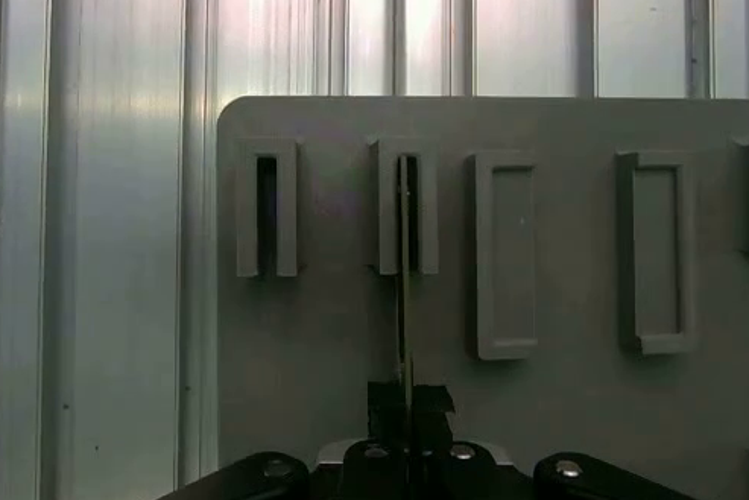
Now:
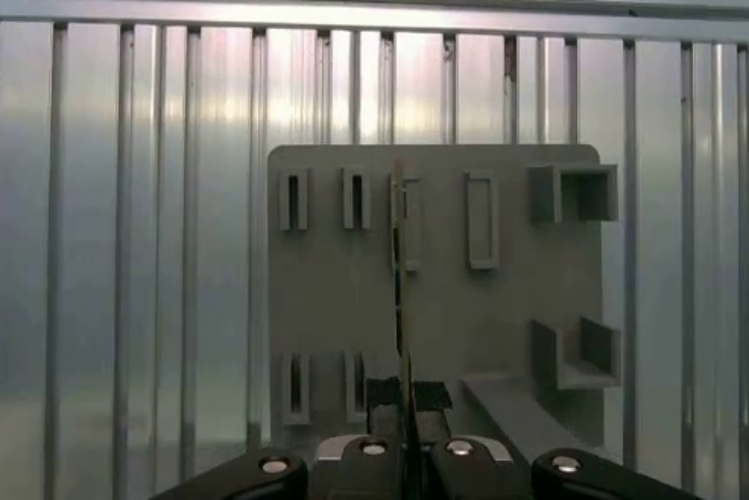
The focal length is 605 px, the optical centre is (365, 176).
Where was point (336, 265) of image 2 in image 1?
[360, 346]
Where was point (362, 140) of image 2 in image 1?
[410, 92]
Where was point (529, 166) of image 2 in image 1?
[745, 143]
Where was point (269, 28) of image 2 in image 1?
out of view
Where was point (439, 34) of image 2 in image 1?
out of view
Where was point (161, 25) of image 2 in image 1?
out of view
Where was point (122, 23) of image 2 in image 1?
out of view
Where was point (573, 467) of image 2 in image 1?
on the gripper
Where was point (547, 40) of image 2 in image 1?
out of view
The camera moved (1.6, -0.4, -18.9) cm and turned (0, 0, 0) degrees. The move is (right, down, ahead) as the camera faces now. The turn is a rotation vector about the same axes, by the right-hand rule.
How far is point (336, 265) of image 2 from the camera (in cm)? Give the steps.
Match in image 1: (360, 346)
Lens distortion: small
Corrected for the turn = (360, 346) rotated by (0, 0, 0) degrees = (360, 346)
Parallax in y = 346 - 265 = 81 px
Pixels from centre = 346 - 176 = 170 px
Depth = (focal length * move down - pixels from centre * move ahead) / parallax = (605 * (-0.4) - 170 * (-18.9)) / 81 = (-242 - (-3213)) / 81 = 2971 / 81 = 36.7 cm
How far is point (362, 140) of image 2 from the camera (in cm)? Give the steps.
Match in image 1: (410, 92)
Lens distortion: small
Corrected for the turn = (410, 92) rotated by (0, 0, 0) degrees = (410, 92)
Parallax in x = 410 - 362 = 48 px
Pixels from centre = 410 - 365 = 45 px
Depth = (focal length * move right - pixels from centre * move ahead) / parallax = (605 * 1.6 - 45 * (-18.9)) / 48 = (968 - (-850.5)) / 48 = 1818.5 / 48 = 37.9 cm
